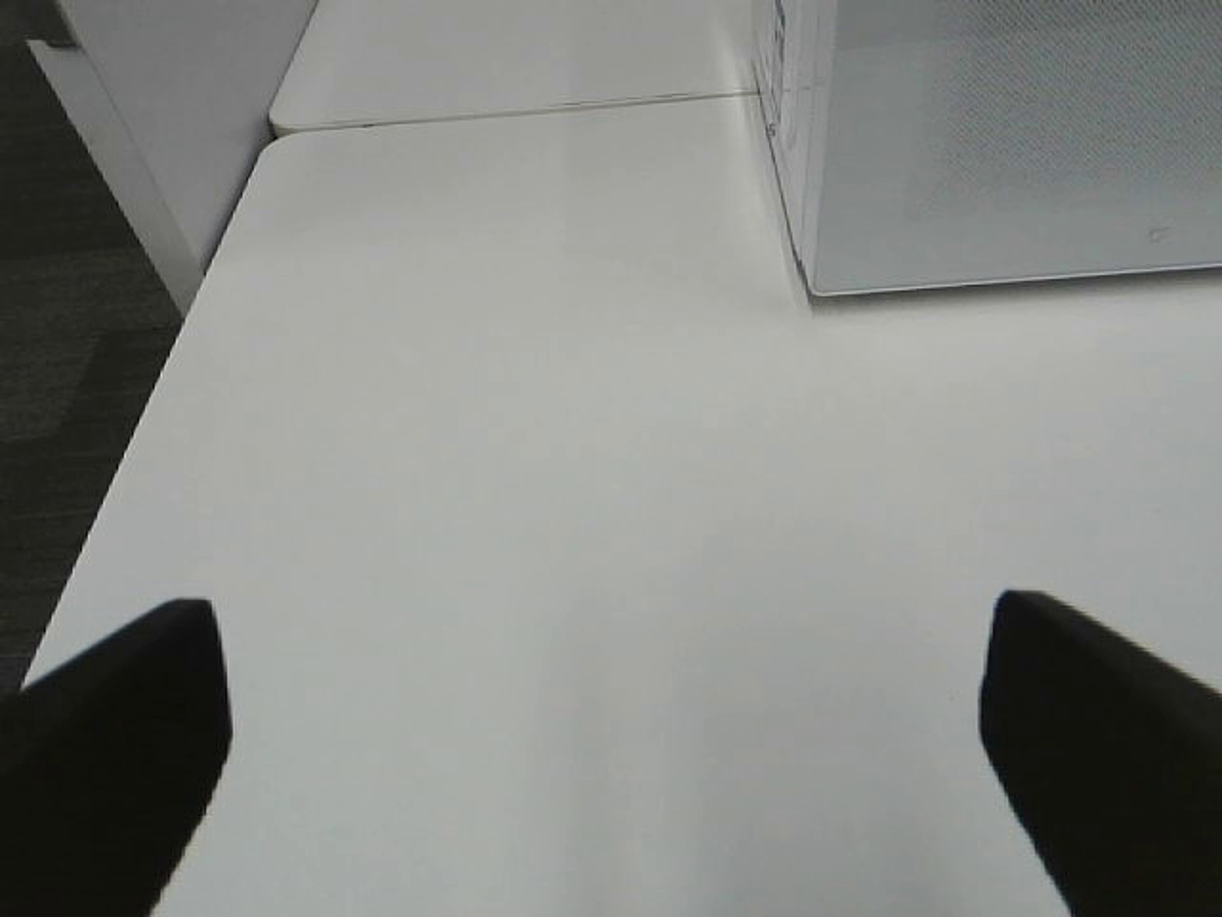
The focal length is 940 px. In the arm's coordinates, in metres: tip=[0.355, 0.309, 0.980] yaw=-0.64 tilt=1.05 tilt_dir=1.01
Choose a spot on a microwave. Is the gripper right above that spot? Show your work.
Microwave: pixel (961, 142)
Spot straight below the gripper: below the picture
Offset right in the picture ≈ 0.148 m
Offset up in the picture ≈ 0.322 m
Picture right, in the arm's axes = (cos(yaw), sin(yaw)) = (cos(-0.64), sin(-0.64)) = (0.802, -0.597)
Picture up, in the arm's axes = (-sin(yaw), cos(yaw)) = (0.597, 0.802)
Move = offset right * picture right + offset up * picture up = 0.148 * (0.802, -0.597) + 0.322 * (0.597, 0.802) = (0.311, 0.170) m
New position = tip + move = (0.355, 0.309) + (0.311, 0.170) = (0.666, 0.479) m
Distance to move = sqrt(0.311^2 + 0.170^2) = 0.354 m
Lined up (within 0.02 m)? 0.354 >= 0.02, so no
